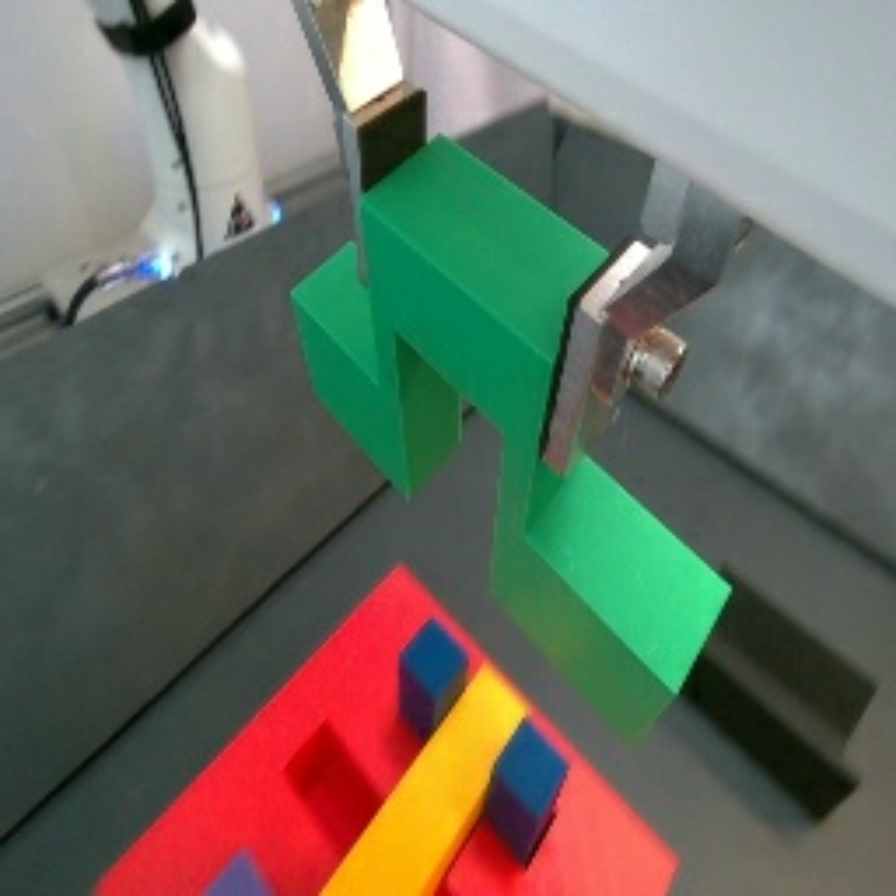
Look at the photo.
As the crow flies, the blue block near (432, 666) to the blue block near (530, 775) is 7 cm.
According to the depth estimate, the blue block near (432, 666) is 31 cm from the camera.
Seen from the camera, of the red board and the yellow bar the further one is the red board.
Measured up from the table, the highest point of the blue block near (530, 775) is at 11 cm.
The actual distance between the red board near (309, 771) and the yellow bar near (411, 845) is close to 10 cm.
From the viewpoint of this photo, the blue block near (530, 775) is 28 cm away.
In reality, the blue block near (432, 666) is 3 cm wide.
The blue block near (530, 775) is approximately 3 cm in width.
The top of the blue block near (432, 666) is 11 cm above the table.
